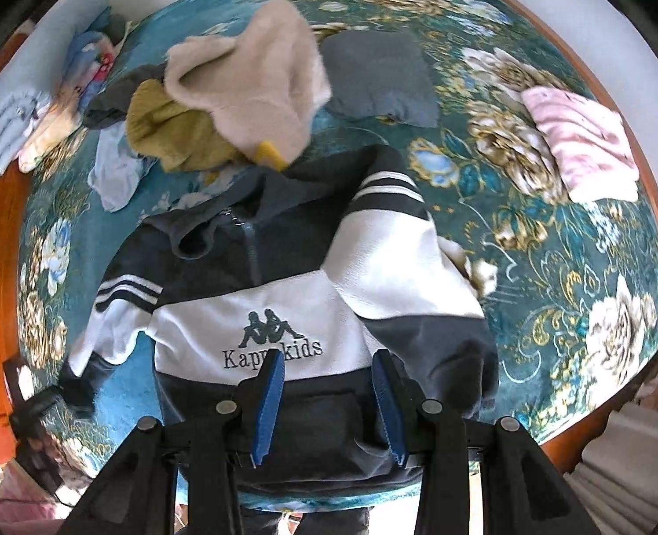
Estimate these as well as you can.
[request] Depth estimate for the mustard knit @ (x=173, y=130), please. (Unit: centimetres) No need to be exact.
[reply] 31
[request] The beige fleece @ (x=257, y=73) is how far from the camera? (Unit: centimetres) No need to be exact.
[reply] 29
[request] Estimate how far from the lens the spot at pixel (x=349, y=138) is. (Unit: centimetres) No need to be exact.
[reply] 37
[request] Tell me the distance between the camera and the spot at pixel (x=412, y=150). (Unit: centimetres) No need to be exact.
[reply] 36
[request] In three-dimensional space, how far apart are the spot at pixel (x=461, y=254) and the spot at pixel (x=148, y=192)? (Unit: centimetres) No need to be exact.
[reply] 51
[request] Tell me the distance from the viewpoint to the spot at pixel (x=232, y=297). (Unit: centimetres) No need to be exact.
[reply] 33
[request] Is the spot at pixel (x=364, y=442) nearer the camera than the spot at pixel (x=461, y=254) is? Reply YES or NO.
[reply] YES.
